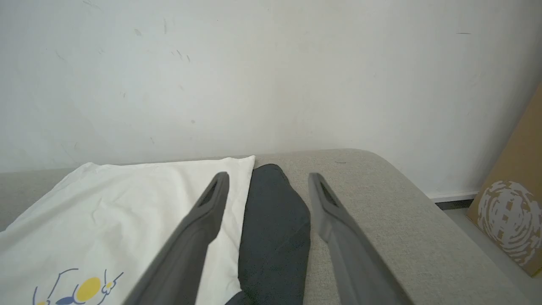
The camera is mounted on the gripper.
Nearer to camera: pixel x=232, y=209, or pixel x=253, y=136?

Pixel x=232, y=209

What's the 3D distance pixel x=293, y=209 to pixel x=67, y=165?

About 729 mm

At what distance from the camera does pixel x=258, y=183 appear?

About 348 mm

From this vantage point, how far off is pixel x=247, y=249?

About 237 mm

Is pixel x=293, y=209 located more distant from the camera compared to pixel x=67, y=165? Return a boolean.

False

distance from camera to pixel x=477, y=117?

About 579 mm

How much distance lies between pixel x=253, y=136 and pixel x=477, y=117, point to point?

About 649 mm

